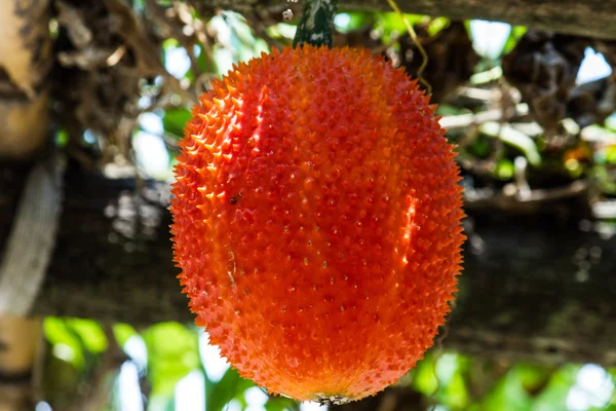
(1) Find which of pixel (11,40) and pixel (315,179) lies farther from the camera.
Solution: pixel (11,40)
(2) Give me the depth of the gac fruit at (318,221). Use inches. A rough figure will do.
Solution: 19
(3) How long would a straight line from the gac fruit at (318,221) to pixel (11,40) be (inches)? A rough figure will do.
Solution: 10
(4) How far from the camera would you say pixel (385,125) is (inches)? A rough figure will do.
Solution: 20
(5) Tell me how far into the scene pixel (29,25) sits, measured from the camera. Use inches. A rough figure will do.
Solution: 25
